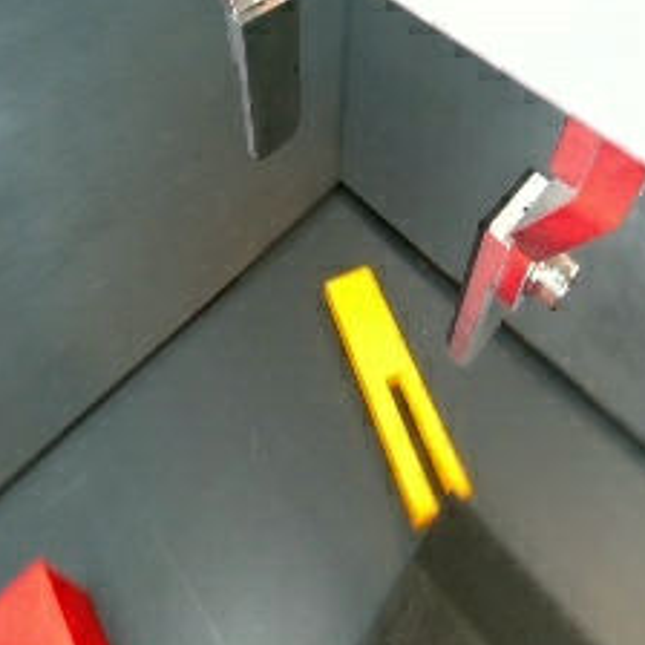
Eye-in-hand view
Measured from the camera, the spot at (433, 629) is 24.7 cm away.
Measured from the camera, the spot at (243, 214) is 36.4 cm away.
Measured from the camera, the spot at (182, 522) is 28.4 cm away.
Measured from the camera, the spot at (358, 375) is 32.3 cm away.
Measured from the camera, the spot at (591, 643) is 21.5 cm away.
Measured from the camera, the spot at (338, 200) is 40.9 cm away.
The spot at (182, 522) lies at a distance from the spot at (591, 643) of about 22.9 cm.
